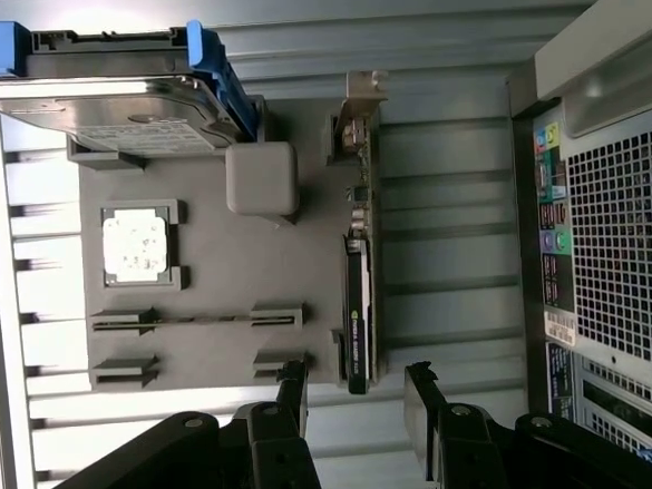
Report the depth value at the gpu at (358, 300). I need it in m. Depth: 0.245 metres.
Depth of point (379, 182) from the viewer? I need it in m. Its depth is about 0.324 metres.
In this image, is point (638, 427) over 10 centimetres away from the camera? Yes.
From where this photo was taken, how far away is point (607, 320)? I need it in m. Roughly 0.245 metres from the viewpoint.
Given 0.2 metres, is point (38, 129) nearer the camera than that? No.
